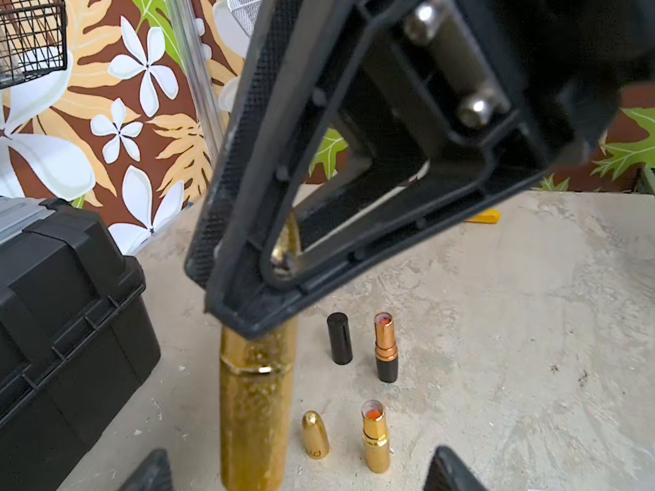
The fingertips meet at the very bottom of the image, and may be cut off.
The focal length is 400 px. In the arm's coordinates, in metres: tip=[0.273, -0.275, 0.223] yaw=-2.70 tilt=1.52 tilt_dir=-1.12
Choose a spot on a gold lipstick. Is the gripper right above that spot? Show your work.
Gold lipstick: at (255, 425)
Going straight down, the gripper lands: below the picture
Error right in the picture ≈ -0.010 m
Error up in the picture ≈ 0.006 m
Picture right, in the arm's axes = (cos(yaw), sin(yaw)) = (cos(-2.70), sin(-2.70)) = (-0.904, -0.427)
Picture up, in the arm's axes = (-sin(yaw), cos(yaw)) = (0.427, -0.904)
Move = error right * picture right + error up * picture up = -0.010 * (-0.904, -0.427) + 0.006 * (0.427, -0.904) = (0.012, -0.001) m
Goal = tip + move = (0.273, -0.275) + (0.012, -0.001) = (0.285, -0.276) m
Length of the move = sqrt(0.012^2 + (-0.001)^2) = 0.012 m
Lined up (within 0.02 m)? 0.012 < 0.02, so yes
